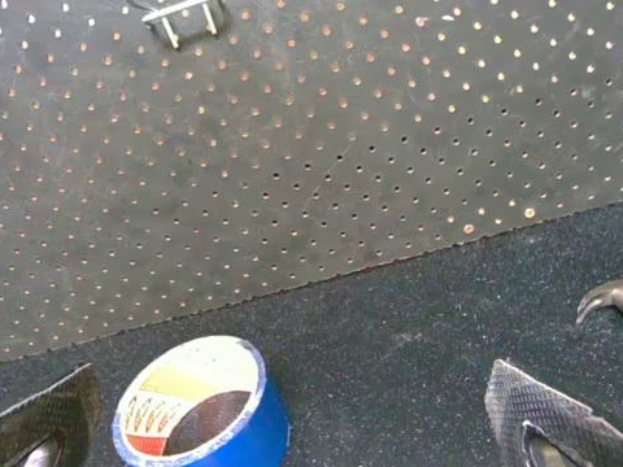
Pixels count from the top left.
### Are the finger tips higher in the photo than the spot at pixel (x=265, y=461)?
yes

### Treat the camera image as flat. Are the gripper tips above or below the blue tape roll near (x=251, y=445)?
above

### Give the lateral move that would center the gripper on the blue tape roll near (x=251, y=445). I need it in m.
left: 0.024 m

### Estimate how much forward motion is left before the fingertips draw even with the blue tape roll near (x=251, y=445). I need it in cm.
6.8 cm

